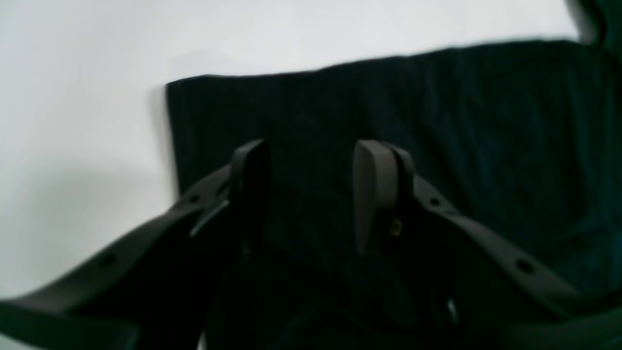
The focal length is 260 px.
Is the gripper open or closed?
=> The gripper is open.
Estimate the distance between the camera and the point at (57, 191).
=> 22.7 cm
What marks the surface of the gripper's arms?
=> Small round holes or screws
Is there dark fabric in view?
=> Yes, there is.
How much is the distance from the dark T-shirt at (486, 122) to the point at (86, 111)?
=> 37.1 cm
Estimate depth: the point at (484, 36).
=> 25.0 cm
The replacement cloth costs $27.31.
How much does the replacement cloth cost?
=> The replacement cloth costs $27.31.
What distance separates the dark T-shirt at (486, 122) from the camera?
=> 24.4 cm
